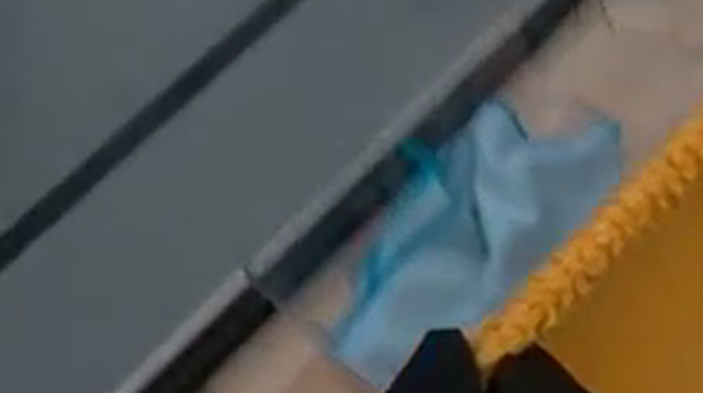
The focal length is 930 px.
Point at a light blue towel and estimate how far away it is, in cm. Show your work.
Location: (500, 193)
Opposite edges: (337, 354), (552, 139)
Size in the image = √((552 − 337)² + (354 − 139)²) = 304 px
Actual size ≈ 17.8 cm
Distance = focal length × actual size / size in the image = 930 × 17.8 / 304 = 54.5 cm
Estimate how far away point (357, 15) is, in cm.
182.1
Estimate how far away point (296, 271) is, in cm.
56.3
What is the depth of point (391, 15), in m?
1.801
